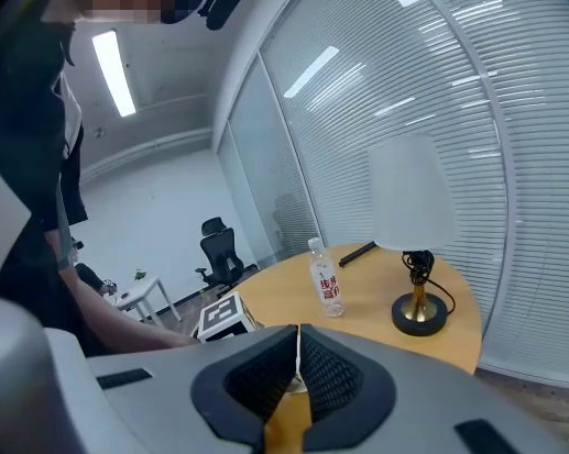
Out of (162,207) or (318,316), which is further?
(162,207)

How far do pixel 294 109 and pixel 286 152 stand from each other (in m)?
0.321

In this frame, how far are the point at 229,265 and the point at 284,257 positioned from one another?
84.4 centimetres

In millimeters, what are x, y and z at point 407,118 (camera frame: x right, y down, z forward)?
(484, -464, 516)

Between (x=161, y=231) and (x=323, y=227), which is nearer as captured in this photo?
(x=323, y=227)

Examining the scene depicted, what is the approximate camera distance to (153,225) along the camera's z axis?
264.9cm

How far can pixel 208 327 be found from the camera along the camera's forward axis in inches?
6.93

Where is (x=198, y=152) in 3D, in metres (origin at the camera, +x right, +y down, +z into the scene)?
(-1.628, -1.428, 2.918)

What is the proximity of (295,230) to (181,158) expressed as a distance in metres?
2.731

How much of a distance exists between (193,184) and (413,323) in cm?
343.6

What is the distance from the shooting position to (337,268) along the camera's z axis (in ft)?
2.285

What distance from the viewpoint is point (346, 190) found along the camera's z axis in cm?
92.0

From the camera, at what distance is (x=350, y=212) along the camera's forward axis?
946 mm

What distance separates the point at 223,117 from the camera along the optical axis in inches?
80.26

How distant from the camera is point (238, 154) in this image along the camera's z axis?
6.874ft

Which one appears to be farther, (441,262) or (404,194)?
(441,262)

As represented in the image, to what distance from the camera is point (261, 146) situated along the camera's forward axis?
1555mm

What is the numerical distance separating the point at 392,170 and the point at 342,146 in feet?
2.409

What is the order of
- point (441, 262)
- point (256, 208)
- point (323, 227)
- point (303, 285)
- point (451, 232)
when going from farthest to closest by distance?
point (256, 208) > point (323, 227) > point (303, 285) > point (441, 262) > point (451, 232)

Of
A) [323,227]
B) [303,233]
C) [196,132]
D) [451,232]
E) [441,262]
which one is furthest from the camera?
[196,132]

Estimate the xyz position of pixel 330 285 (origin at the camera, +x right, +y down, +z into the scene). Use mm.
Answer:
(116, 148, 393)

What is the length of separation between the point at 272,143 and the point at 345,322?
1421mm

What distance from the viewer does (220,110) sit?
206.2cm
